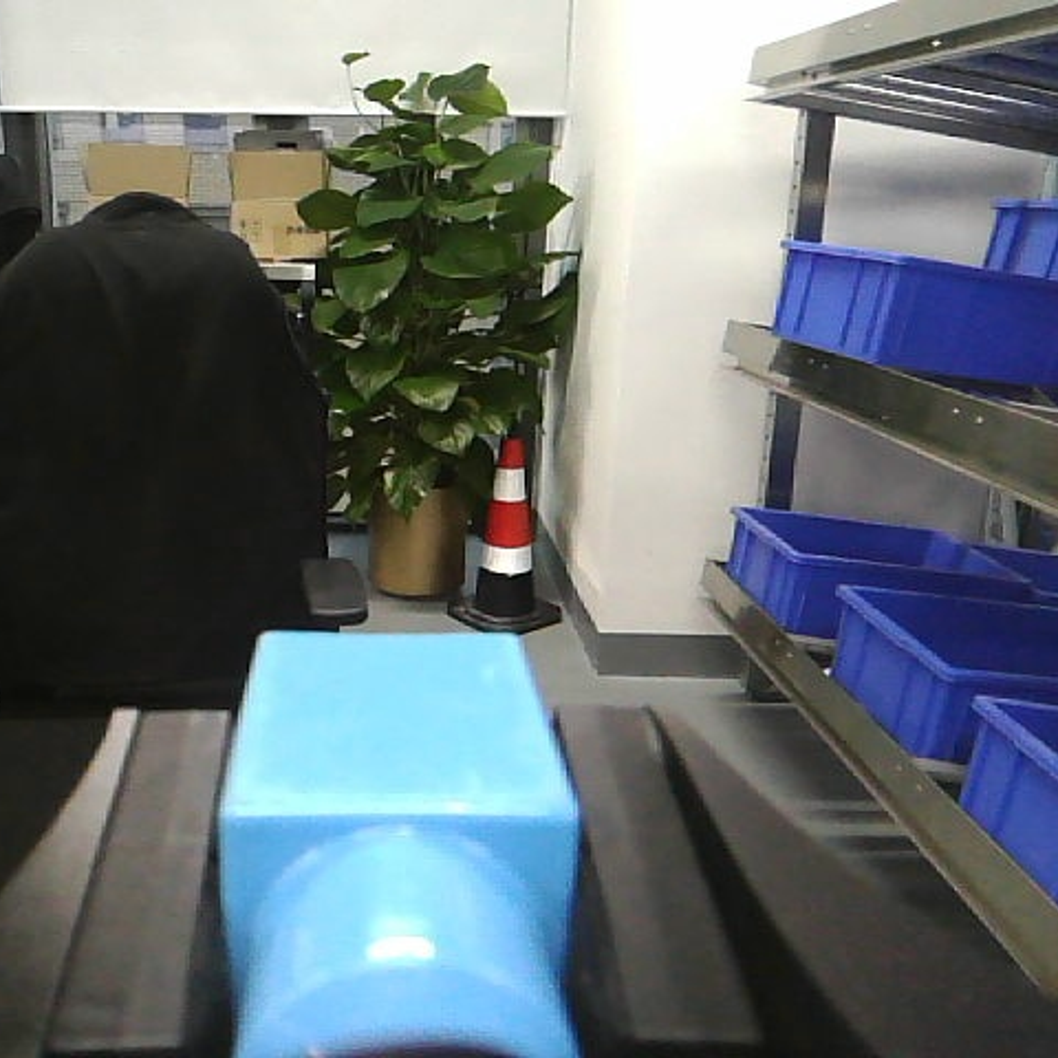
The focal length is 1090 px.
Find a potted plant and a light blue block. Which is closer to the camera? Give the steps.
Potted plant: at (422, 265), depth ~ 291.0 cm
Light blue block: at (400, 880), depth ~ 7.9 cm
Depths: 7.9 < 291.0
Answer: light blue block
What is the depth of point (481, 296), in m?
2.940
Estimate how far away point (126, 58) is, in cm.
353.3
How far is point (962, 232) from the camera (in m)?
2.401
